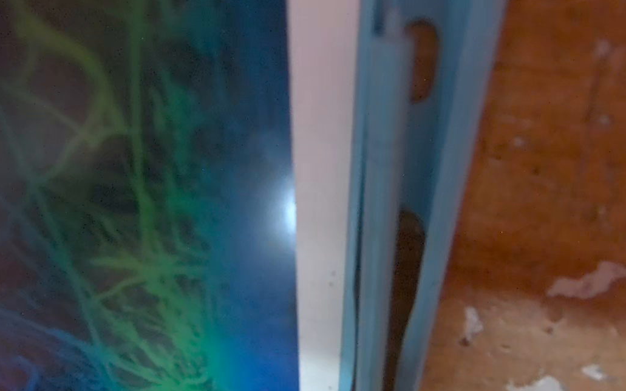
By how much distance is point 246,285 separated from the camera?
0.079 meters

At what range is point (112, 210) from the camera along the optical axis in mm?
78

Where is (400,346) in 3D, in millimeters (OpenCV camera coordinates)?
(17, 28, 76)

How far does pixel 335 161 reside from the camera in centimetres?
6.3

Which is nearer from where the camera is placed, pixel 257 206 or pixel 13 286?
pixel 257 206

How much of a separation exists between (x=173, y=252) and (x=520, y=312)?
0.064 metres

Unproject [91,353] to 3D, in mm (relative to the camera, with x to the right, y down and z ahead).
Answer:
(-52, 36, 102)

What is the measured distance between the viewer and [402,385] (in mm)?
81

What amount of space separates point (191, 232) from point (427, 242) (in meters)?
0.042

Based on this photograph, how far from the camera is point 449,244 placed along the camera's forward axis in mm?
64

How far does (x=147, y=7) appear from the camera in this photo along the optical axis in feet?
0.200

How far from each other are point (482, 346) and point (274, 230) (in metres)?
0.044

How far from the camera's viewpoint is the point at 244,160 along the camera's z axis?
2.63 inches

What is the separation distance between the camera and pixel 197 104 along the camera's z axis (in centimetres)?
6.5

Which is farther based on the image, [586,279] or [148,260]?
[148,260]
